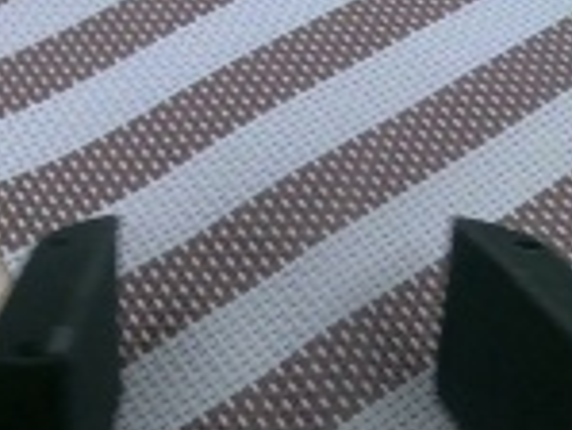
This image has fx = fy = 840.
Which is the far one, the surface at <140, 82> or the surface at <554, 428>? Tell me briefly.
I think the surface at <140, 82>.
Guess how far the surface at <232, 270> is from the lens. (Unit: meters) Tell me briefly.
I'd estimate 0.118 metres.
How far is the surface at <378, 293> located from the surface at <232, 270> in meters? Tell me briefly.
0.021 metres or so.
